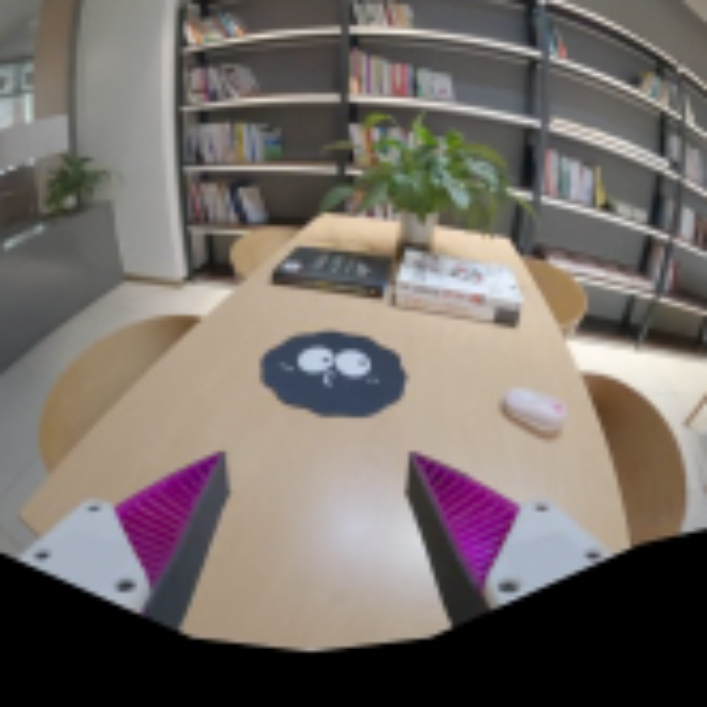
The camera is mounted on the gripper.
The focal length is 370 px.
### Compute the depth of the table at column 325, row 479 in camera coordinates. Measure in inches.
15.8 in or so.

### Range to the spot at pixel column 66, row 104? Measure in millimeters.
1706 mm, roughly.

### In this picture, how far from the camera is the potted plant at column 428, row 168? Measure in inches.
Close to 30.3 in.

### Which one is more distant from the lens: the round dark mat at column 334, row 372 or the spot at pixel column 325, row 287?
The spot at pixel column 325, row 287.

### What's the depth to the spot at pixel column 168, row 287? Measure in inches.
Its depth is about 97.5 in.

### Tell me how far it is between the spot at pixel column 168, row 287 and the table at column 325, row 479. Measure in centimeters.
Approximately 254.1 cm.

